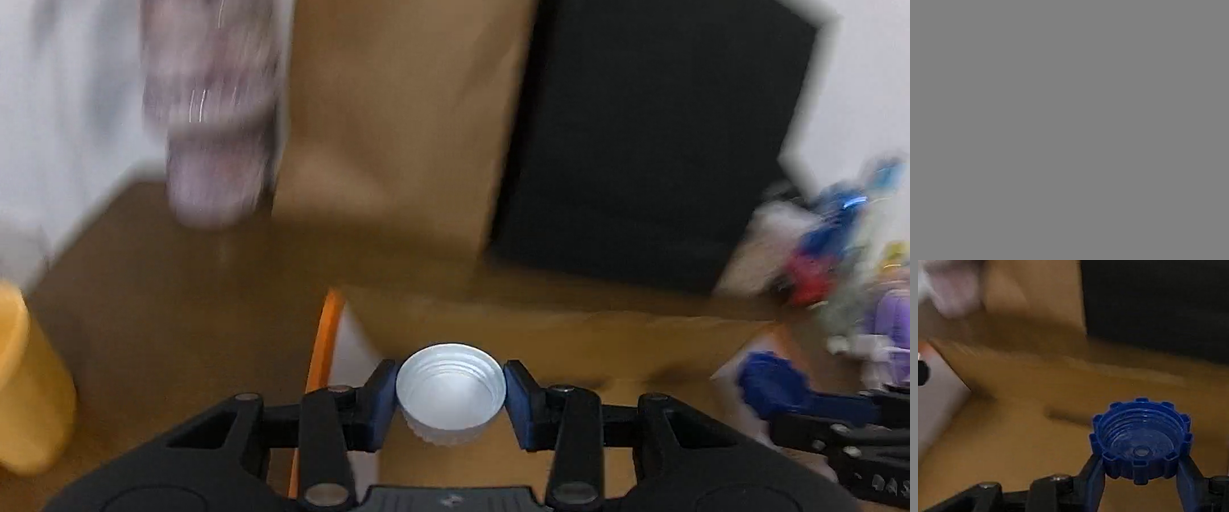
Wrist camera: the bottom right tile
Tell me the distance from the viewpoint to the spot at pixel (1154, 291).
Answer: 13.1 inches
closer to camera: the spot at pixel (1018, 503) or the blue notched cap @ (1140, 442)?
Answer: the spot at pixel (1018, 503)
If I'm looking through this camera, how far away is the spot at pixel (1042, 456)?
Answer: 11.6 inches
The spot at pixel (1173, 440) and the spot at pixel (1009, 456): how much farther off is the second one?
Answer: 6.0 inches
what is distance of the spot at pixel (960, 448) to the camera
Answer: 12.5 inches
